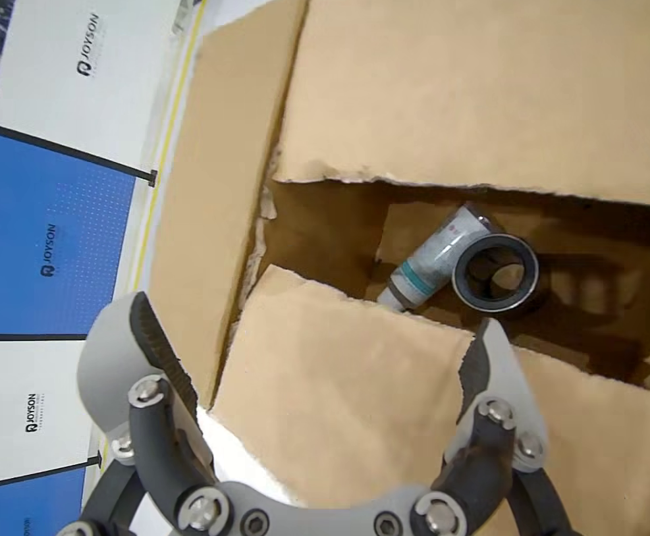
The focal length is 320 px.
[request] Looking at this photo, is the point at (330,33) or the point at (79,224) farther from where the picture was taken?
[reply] The point at (79,224) is further.
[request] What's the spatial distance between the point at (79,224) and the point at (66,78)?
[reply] Around 0.98 metres, point to point.
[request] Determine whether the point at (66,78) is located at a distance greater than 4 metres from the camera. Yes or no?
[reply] no
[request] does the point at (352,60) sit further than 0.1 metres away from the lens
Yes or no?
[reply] yes
